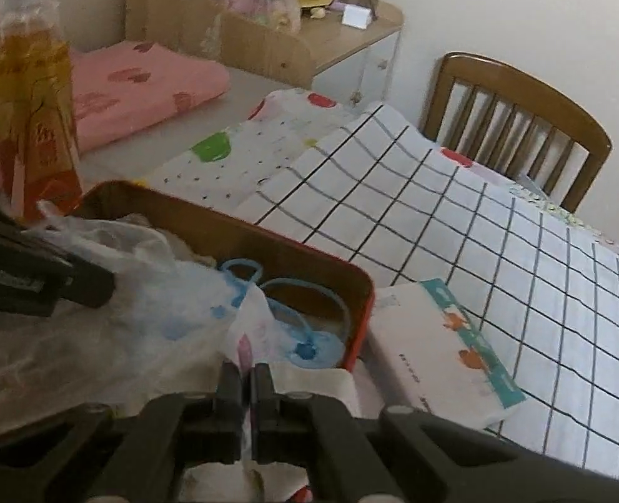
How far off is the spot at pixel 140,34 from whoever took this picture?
Roughly 65.9 cm.

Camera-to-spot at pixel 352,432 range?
Depth: 8.1 cm.

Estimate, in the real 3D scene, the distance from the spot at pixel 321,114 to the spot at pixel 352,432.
My estimate is 51.3 cm.

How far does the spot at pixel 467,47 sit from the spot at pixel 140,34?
About 78.0 cm apart.

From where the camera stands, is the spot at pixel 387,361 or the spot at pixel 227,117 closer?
The closer one is the spot at pixel 387,361.

